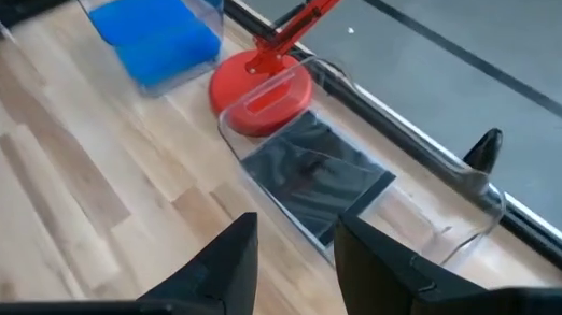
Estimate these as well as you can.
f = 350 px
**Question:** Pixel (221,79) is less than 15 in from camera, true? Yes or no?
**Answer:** no

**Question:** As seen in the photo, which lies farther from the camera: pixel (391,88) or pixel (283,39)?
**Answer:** pixel (391,88)

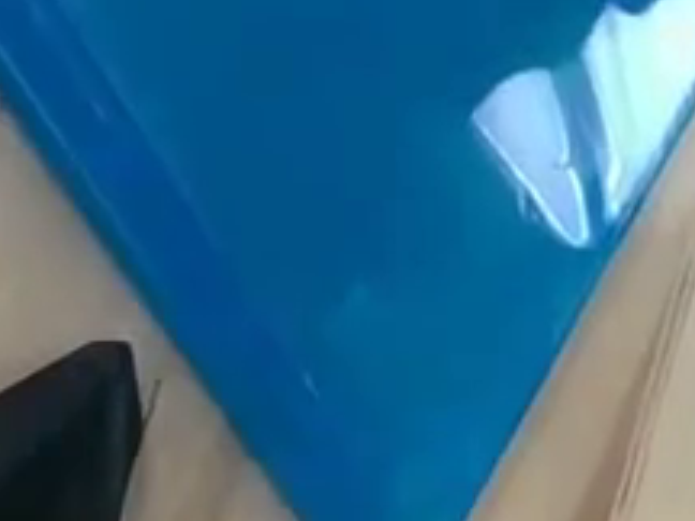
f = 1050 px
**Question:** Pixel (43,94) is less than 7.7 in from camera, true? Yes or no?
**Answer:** yes

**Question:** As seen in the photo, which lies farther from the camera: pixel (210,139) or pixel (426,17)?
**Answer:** pixel (426,17)

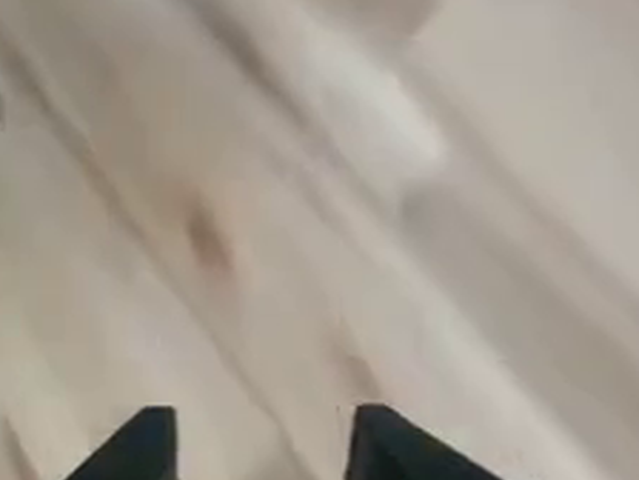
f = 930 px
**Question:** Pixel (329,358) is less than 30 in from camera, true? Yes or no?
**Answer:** yes

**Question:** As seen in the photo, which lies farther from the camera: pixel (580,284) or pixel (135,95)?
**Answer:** pixel (135,95)

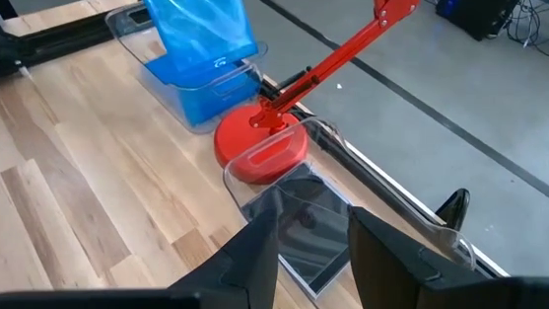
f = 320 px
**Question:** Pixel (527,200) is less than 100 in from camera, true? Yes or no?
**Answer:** yes

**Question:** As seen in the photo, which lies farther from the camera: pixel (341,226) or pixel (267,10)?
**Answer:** pixel (267,10)

